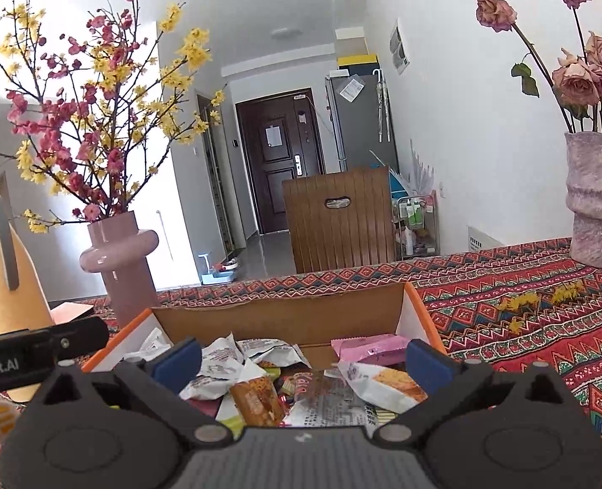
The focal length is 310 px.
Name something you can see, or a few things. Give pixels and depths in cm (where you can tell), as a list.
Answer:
- pink packet [370, 349]: 25.5 cm
- patterned tablecloth [535, 325]: 28.6 cm
- orange-printed biscuit pack [258, 402]

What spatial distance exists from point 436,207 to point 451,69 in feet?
3.000

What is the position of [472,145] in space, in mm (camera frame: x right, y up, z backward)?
(750, 452, -1190)

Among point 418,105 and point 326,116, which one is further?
point 326,116

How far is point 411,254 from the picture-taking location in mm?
1927

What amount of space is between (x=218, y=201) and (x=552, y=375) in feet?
12.138

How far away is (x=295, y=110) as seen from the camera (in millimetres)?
4428

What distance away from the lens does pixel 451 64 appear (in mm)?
1147

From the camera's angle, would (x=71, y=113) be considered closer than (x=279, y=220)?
Yes

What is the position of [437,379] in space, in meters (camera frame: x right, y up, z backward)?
(0.046, -0.045, -0.092)

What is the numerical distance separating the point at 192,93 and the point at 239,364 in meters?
3.647

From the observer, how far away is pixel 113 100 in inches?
16.02

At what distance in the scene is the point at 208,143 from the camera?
136.56 inches

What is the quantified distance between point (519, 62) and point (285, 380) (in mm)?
1050

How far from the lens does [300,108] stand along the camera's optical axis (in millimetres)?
4410

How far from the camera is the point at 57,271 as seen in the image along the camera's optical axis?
111.34 inches

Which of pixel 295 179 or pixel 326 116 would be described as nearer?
pixel 295 179

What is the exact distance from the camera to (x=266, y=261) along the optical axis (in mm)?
3481
